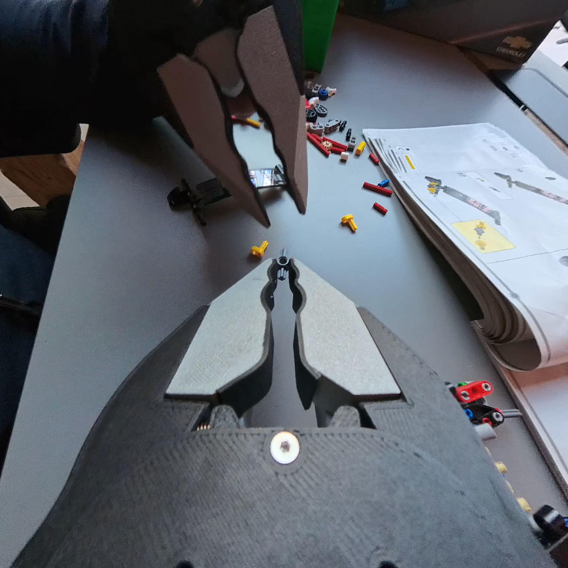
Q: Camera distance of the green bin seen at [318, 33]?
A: Around 31.5 centimetres.
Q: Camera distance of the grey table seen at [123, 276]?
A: Around 19.1 centimetres.
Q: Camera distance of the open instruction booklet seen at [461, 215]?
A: Around 21.8 centimetres.
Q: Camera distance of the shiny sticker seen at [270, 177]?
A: Around 23.2 centimetres.
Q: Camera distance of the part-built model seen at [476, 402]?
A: Around 14.6 centimetres.
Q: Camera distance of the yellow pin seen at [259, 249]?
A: Around 20.4 centimetres.
